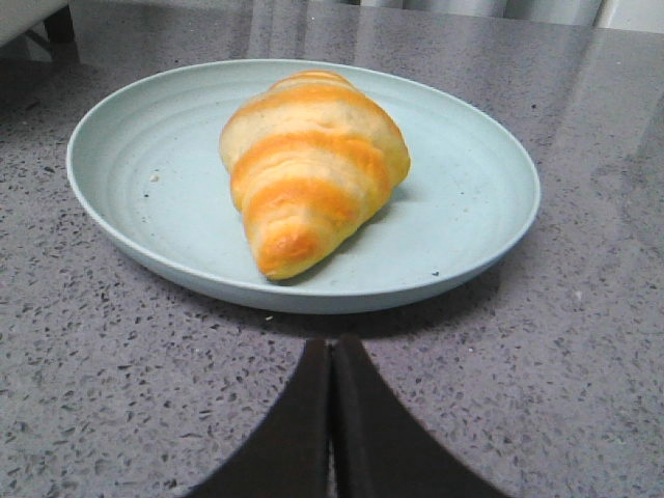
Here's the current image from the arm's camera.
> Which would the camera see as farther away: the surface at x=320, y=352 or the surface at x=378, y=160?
The surface at x=378, y=160
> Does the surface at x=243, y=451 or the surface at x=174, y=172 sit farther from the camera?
The surface at x=174, y=172
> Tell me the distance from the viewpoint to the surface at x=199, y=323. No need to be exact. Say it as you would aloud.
One hundred seventy-four millimetres
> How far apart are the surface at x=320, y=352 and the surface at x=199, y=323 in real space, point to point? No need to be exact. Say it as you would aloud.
Eighty-three millimetres
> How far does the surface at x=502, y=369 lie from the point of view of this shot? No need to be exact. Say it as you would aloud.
One hundred seventy-one millimetres
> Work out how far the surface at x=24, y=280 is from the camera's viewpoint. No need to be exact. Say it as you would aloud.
One hundred eighty-two millimetres
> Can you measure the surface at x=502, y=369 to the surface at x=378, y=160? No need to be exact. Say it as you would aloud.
Ninety-four millimetres
